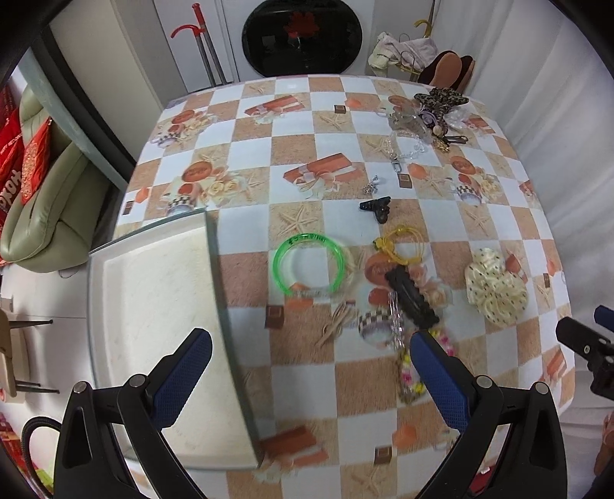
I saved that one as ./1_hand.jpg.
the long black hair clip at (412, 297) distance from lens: 24 cm
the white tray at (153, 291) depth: 25 cm
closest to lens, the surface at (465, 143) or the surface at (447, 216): The surface at (447, 216)
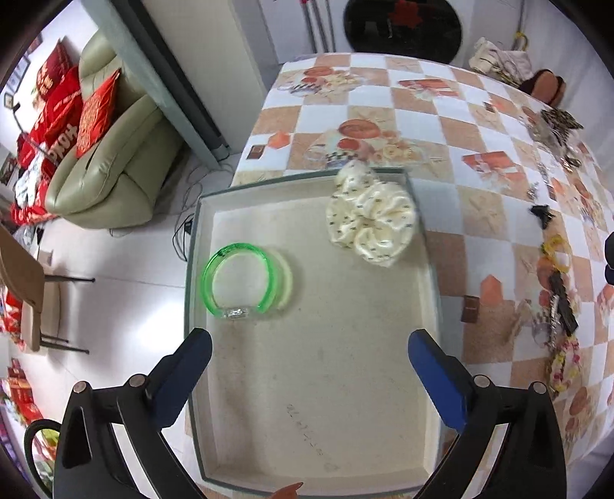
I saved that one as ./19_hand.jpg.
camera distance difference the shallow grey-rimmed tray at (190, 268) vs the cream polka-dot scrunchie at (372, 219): 3 cm
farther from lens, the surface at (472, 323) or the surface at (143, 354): The surface at (143, 354)
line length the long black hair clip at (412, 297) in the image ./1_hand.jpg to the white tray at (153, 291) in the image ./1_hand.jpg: 31 cm
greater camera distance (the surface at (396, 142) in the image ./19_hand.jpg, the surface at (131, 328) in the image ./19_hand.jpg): The surface at (131, 328) in the image ./19_hand.jpg
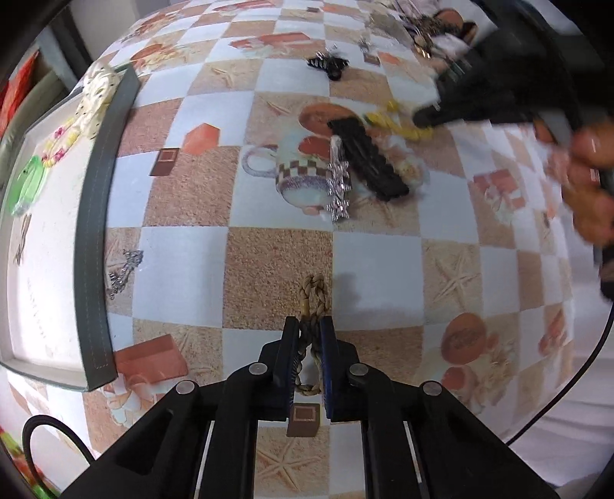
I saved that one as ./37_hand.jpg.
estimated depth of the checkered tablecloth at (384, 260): 15 cm
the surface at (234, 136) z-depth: 15 cm
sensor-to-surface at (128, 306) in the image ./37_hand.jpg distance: 12 cm
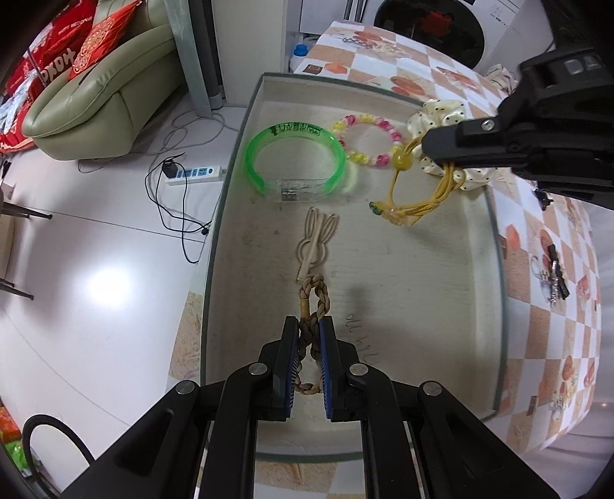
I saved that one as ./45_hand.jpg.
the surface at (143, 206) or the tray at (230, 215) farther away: The surface at (143, 206)
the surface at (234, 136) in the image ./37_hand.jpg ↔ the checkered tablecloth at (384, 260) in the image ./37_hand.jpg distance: 14 cm
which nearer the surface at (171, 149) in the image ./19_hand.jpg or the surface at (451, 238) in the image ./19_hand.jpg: The surface at (451, 238) in the image ./19_hand.jpg
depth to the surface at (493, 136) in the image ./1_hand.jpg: 35 cm
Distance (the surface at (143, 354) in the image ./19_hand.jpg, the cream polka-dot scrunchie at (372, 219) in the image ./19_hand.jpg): 110 cm
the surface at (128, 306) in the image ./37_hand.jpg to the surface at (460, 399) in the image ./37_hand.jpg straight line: 26 cm
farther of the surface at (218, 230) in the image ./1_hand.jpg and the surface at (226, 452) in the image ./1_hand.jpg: The surface at (218, 230) in the image ./1_hand.jpg
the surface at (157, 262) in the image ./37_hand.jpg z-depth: 13 cm
